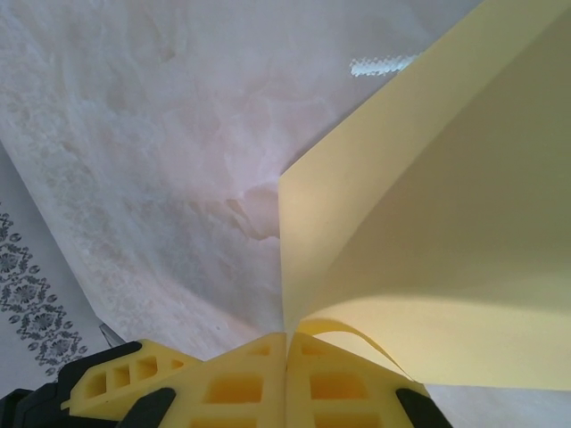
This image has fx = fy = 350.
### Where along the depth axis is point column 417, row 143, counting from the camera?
Around 8.8 cm.

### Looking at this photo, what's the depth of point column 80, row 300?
59.6 cm, roughly.

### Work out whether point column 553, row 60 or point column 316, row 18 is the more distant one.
Point column 316, row 18 is further.

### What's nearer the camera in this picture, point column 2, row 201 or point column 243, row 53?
Point column 243, row 53, it seems.

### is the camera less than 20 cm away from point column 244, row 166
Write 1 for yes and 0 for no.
1

